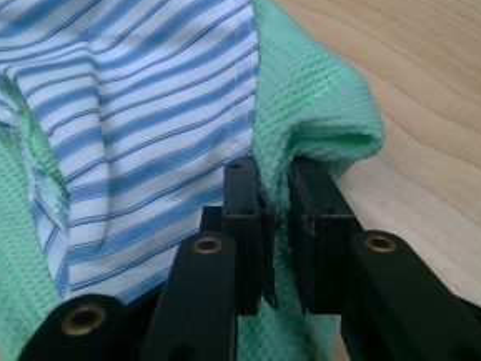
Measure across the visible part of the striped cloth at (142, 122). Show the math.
Real size ≈ 6.6 cm
Edge pixels: (23, 162), (255, 86)
Size in pixels = √((255 - 23)² + (162 - 86)²) = 244 px
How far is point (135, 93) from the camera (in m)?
0.111
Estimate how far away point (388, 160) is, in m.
0.125
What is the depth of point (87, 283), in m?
0.084
